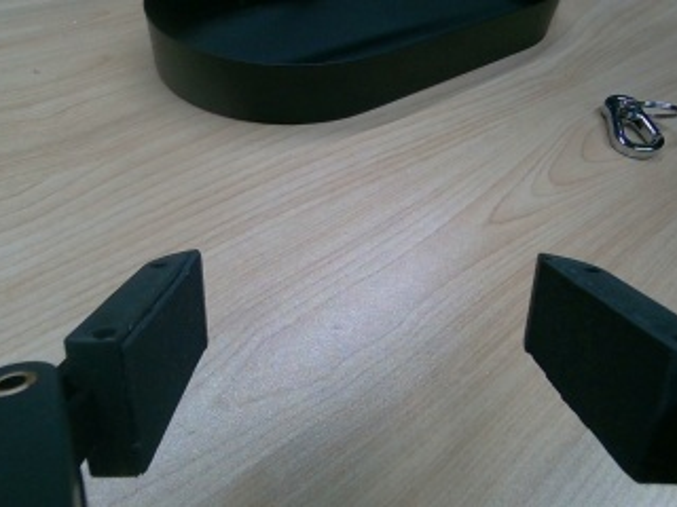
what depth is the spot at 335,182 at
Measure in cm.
The spot at 335,182 sits about 20.2 cm away.
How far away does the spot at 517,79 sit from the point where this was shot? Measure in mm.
Roughly 279 mm from the viewpoint.
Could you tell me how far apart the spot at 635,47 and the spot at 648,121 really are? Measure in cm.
It comes to 12.0 cm.
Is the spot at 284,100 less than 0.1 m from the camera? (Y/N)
N
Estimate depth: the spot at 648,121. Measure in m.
Close to 0.240 m.
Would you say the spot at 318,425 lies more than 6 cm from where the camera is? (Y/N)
Y
